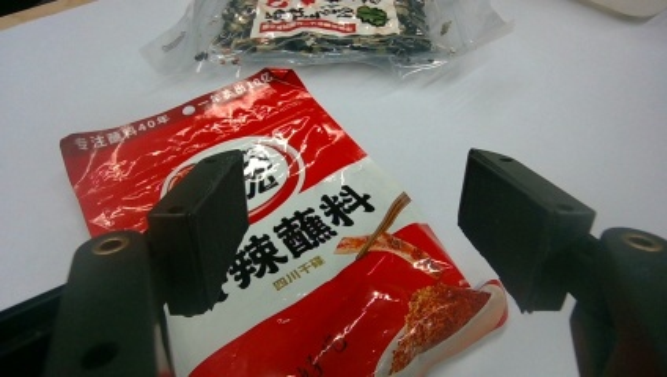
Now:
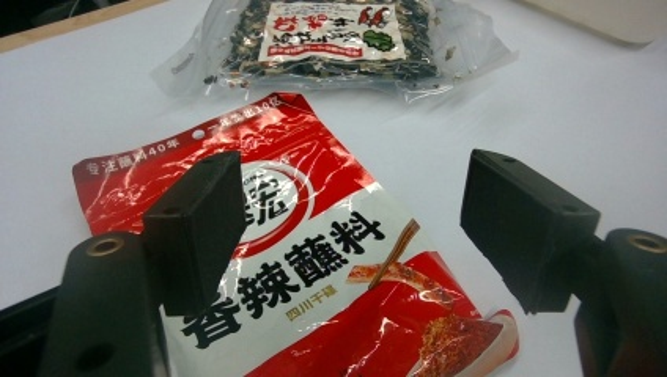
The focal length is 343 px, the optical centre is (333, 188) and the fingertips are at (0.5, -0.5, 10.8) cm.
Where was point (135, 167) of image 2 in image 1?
[124, 143]
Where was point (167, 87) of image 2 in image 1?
[158, 64]
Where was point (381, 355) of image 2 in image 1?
[367, 323]
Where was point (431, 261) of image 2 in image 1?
[421, 232]
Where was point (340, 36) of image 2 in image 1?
[334, 12]
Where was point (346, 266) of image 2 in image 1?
[335, 237]
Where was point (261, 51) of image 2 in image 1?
[253, 27]
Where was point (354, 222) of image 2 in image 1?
[344, 195]
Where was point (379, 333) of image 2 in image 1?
[365, 302]
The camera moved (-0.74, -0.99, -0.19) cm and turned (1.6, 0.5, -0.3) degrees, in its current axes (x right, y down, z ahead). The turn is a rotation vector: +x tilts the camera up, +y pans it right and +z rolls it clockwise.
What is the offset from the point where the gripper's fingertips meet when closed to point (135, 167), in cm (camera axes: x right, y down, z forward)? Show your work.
Same point in image 1: (124, 143)
Lens distortion: small
With the camera's turn undone = (124, 143) rotated by (-1.6, -0.5, 0.3) degrees = (121, 151)
Disparity in y = 151 - 167 = -16 px
Pixels from centre = 151 - 188 = -37 px
Depth = (focal length * move down - pixels from centre * move ahead) / disparity = (343 * (-0.99) - (-37) * (-0.19)) / (-16) = (-339.57 - 7.03) / (-16) = -346.6 / (-16) = 21.7 cm
Right of the camera = (x - centre x) * depth / focal length = (135 - 333) * 21.7 / 343 = -12.5 cm
Down from the camera = (y - centre y) * depth / focal length = (167 - 188) * 21.7 / 343 = -1.3 cm
From the fingertips = (right, down, depth) - fingertips = (-12.5, -1.3, 21.7) - (0.5, -0.5, 10.8) = (-13.0, -0.8, 10.9) cm
Between the fingers? no
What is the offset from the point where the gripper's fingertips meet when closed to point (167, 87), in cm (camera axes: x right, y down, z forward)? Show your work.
Same point in image 1: (158, 64)
Lens distortion: small
With the camera's turn undone = (158, 64) rotated by (-1.6, -0.5, 0.3) degrees = (157, 73)
Disparity in y = 73 - 87 = -14 px
Pixels from centre = 73 - 188 = -115 px
Depth = (focal length * move down - pixels from centre * move ahead) / disparity = (343 * (-0.99) - (-115) * (-0.19)) / (-14) = (-339.57 - 21.85) / (-14) = -361.42 / (-14) = 25.8 cm
Right of the camera ≈ -12.7 cm
Down from the camera ≈ -7.8 cm
From the fingertips = (right, down, depth) - fingertips = (-12.7, -7.8, 25.8) - (0.5, -0.5, 10.8) = (-13.2, -7.3, 15.0) cm
Between the fingers? no
